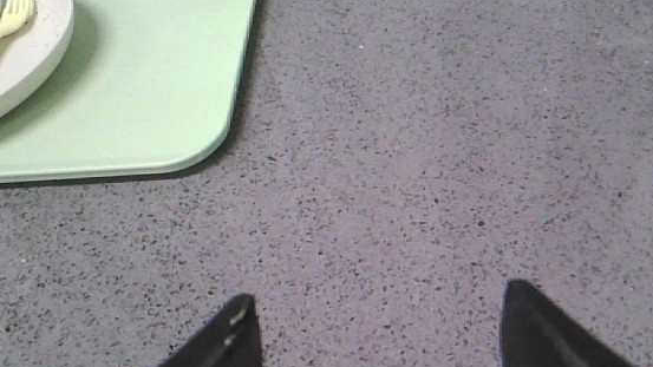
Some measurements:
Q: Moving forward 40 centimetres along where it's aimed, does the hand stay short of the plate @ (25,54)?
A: nope
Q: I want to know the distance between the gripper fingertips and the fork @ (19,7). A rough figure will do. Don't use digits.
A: forty-five centimetres
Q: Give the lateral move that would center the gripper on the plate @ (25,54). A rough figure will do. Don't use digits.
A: twenty-five centimetres left
